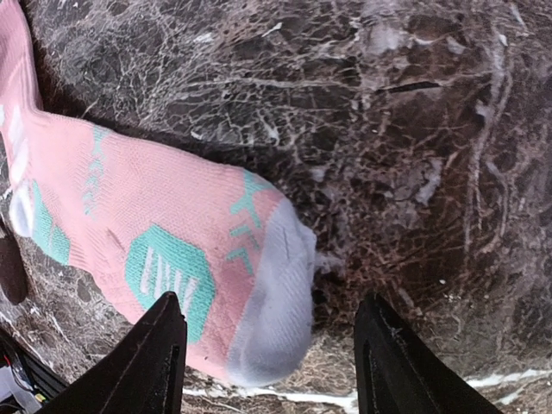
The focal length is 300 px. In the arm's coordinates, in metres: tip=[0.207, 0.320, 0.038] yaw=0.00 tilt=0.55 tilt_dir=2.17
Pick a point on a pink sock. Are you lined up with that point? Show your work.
Pink sock: at (156, 219)
Going straight down, the gripper lands at: (284, 294)
Gap right in the picture: about -0.058 m
Gap up in the picture: about 0.018 m
Picture right, in the arm's axes = (cos(yaw), sin(yaw)) = (cos(0.00), sin(0.00)) = (1.000, 0.000)
Picture up, in the arm's axes = (-sin(yaw), cos(yaw)) = (0.000, 1.000)
Move = gap right * picture right + gap up * picture up = -0.058 * (1.000, 0.000) + 0.018 * (0.000, 1.000) = (-0.058, 0.018) m
Target = tip + move = (0.207, 0.320) + (-0.058, 0.018) = (0.149, 0.338) m
Distance to move = sqrt((-0.058)^2 + 0.018^2) = 0.061 m
Lined up (within 0.02 m)? 0.061 >= 0.02, so no
